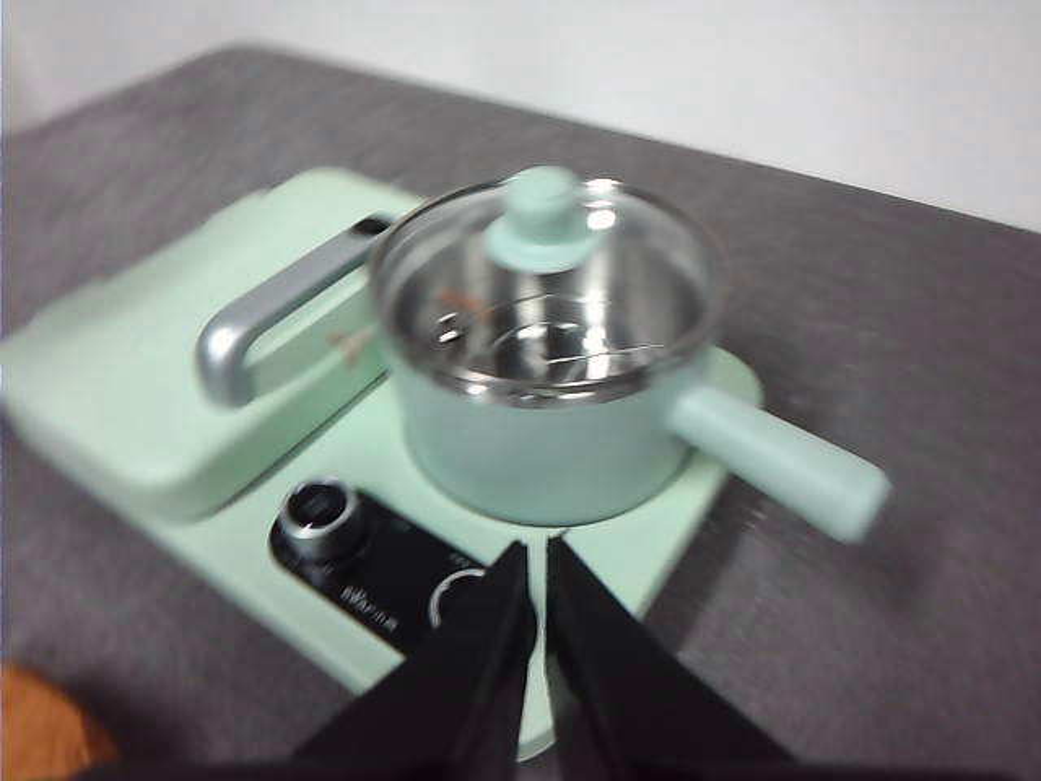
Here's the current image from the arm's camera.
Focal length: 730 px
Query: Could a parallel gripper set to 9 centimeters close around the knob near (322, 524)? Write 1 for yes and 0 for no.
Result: 1
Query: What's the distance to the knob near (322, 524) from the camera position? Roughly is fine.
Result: 31 centimeters.
